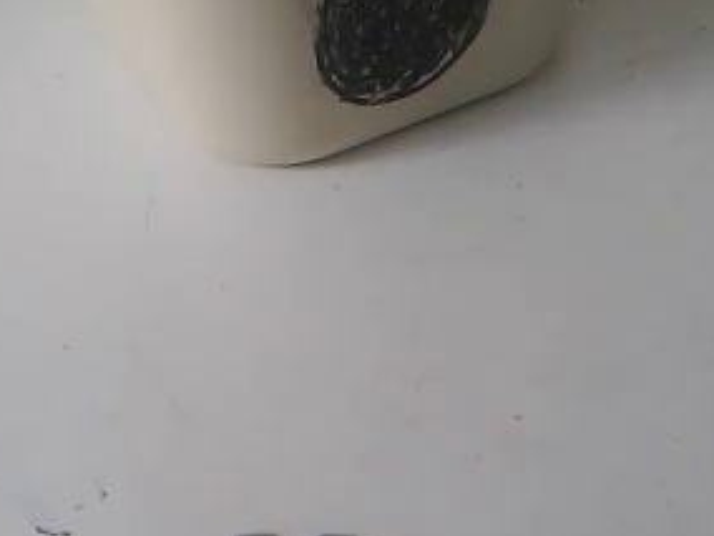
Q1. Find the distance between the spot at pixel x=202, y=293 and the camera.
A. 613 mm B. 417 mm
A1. B.

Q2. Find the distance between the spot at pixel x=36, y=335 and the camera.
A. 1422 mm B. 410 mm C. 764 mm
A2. B.

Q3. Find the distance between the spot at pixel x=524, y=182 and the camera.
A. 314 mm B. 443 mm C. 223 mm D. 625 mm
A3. B.

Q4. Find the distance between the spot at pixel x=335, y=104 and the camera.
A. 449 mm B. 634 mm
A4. A.

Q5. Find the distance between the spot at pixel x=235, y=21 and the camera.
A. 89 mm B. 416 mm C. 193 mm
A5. B.

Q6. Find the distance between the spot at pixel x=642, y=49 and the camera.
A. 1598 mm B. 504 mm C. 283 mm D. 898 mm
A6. B.

